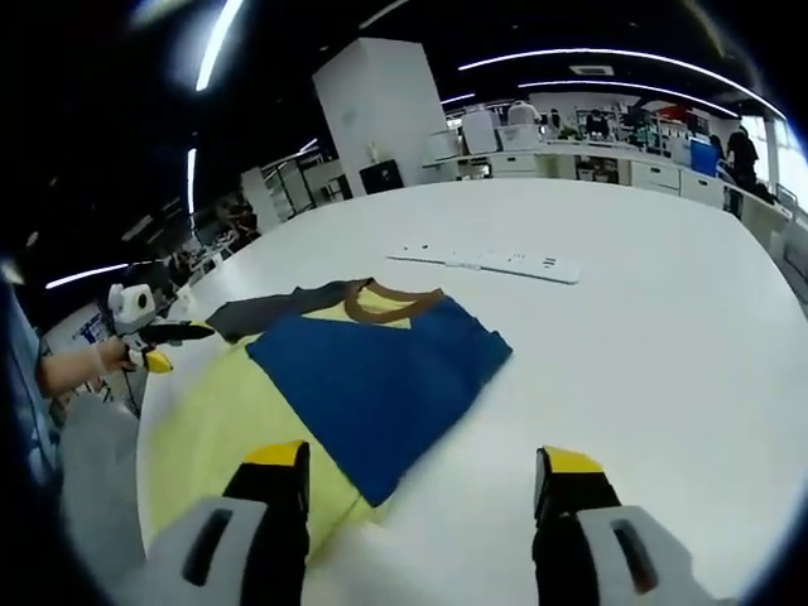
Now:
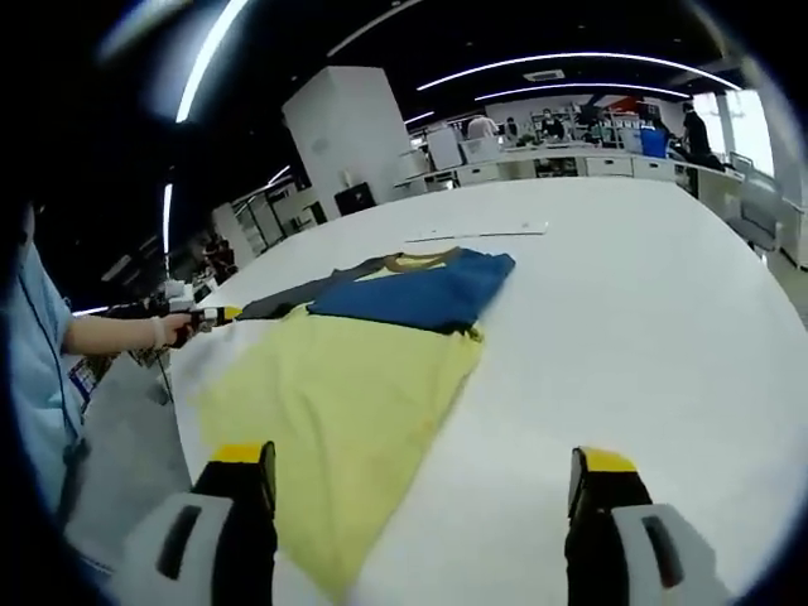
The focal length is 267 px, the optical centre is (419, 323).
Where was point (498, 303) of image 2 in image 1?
[447, 447]
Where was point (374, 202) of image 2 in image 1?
[401, 182]
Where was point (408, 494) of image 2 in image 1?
out of view
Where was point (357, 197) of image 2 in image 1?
[383, 174]
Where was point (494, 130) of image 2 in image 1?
[535, 118]
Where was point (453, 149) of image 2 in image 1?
[489, 134]
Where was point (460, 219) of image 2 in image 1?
[465, 230]
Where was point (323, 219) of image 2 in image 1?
[349, 193]
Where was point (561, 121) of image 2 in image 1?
[606, 119]
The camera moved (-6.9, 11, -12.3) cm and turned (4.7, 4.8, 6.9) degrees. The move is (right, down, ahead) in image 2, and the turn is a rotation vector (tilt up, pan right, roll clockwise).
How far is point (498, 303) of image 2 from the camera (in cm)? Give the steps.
In image 1: (447, 447)
Lens distortion: too large to triangulate
Depth by eye ≈ 27.3 cm
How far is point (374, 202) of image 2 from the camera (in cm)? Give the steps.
In image 1: (401, 182)
Lens distortion: too large to triangulate
Depth by eye ≈ 263.3 cm
